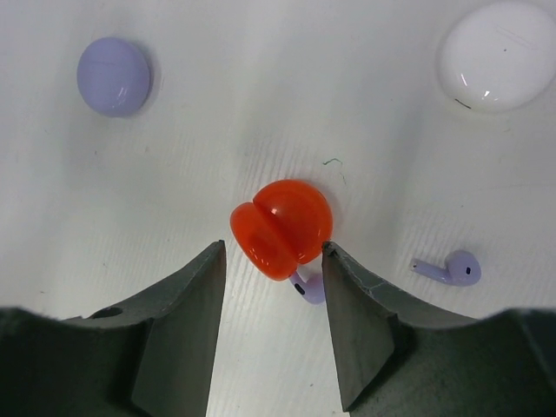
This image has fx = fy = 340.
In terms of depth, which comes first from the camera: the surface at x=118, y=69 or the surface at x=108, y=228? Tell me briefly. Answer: the surface at x=118, y=69
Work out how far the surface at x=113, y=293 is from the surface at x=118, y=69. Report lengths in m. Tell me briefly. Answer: Straight line: 0.153m.
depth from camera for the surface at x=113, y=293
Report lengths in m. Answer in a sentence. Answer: Its depth is about 0.244m.
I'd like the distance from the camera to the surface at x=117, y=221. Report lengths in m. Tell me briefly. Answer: Around 0.239m.
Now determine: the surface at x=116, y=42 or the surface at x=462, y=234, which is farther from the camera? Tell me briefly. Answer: The surface at x=116, y=42.
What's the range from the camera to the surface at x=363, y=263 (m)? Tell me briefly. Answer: Close to 0.193m.
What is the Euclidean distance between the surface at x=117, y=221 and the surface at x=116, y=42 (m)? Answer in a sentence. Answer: My estimate is 0.117m.
